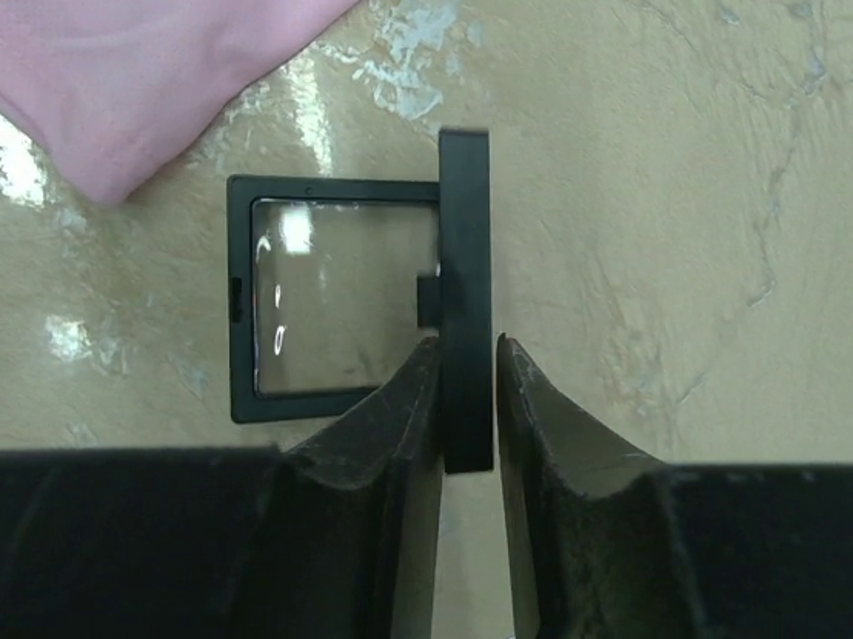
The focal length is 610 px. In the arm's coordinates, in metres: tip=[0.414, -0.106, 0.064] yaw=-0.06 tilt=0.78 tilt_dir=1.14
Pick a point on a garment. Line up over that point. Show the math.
Garment: pixel (127, 16)
Going straight down, the gripper lands at: (417, 309)
Error right in the picture: about -0.078 m
Error up in the picture: about 0.084 m
Picture right, in the arm's axes = (cos(yaw), sin(yaw)) = (cos(-0.06), sin(-0.06)) = (0.998, -0.060)
Picture up, in the arm's axes = (-sin(yaw), cos(yaw)) = (0.060, 0.998)
Move = error right * picture right + error up * picture up = -0.078 * (0.998, -0.060) + 0.084 * (0.060, 0.998) = (-0.073, 0.089) m
Target = tip + move = (0.414, -0.106) + (-0.073, 0.089) = (0.341, -0.017) m
Length of the move = sqrt((-0.073)^2 + 0.089^2) = 0.115 m
Lined up before moving (within 0.02 m)? 0.115 >= 0.02, so no
